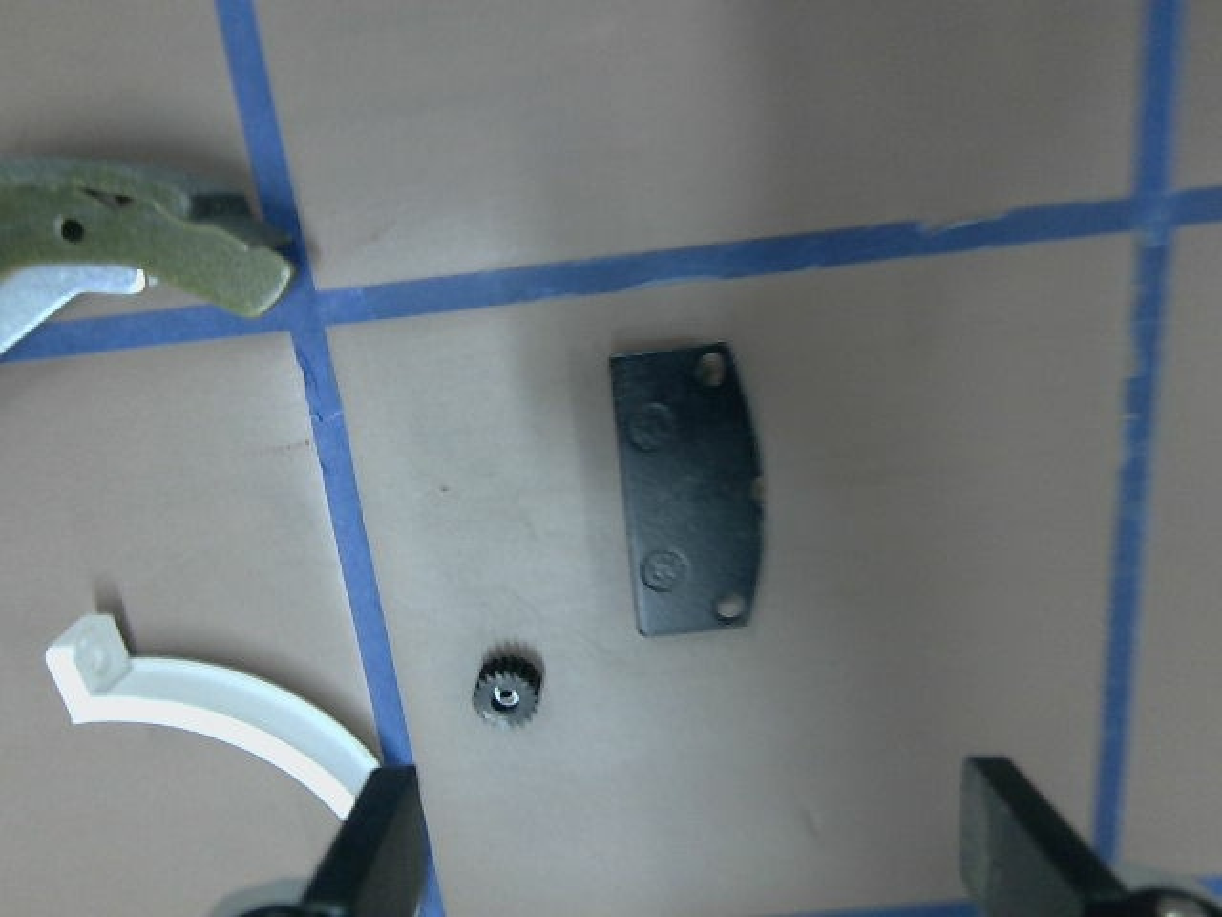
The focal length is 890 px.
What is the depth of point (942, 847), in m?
0.31
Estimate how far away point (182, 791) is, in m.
0.30
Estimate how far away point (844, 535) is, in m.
0.27
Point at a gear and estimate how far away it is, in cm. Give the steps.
Pixel: (510, 679)
Endpoints: (499, 724), (516, 656)
Span in pixels = √((516 - 499)² + (724 - 656)²) = 70 px
Physical span ≈ 2.3 cm
Depth = focal length × physical span / span in pixels = 890 × 2.3 / 70 = 29.2 cm
